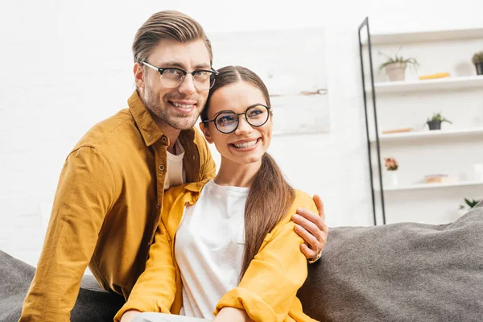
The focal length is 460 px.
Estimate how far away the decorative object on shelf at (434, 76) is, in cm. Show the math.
Edges: (418, 78), (449, 74)
Actual size ≈ 24.8 cm
Size in pixels = √((449 − 418)² + (78 − 74)²) = 31 px
Distance from the camera = focal length × actual size ÷ size in pixels = 460 × 24.8 ÷ 31 = 368.0 cm
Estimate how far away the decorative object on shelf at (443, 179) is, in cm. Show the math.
Edges: (424, 179), (458, 178)
Actual size ≈ 27.0 cm
Size in pixels = √((458 − 424)² + (179 − 178)²) = 34 px
Distance from the camera = focal length × actual size ÷ size in pixels = 460 × 27.0 ÷ 34 = 365.3 cm
